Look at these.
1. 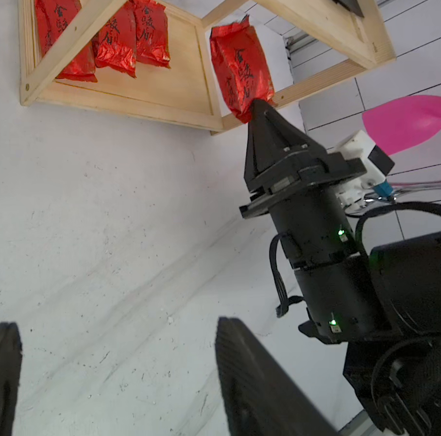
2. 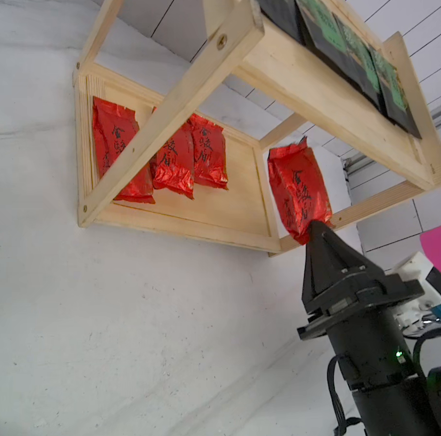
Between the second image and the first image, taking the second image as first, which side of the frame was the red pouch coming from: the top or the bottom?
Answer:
the bottom
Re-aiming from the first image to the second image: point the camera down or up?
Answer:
up
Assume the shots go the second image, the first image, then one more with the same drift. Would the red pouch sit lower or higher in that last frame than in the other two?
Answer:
higher
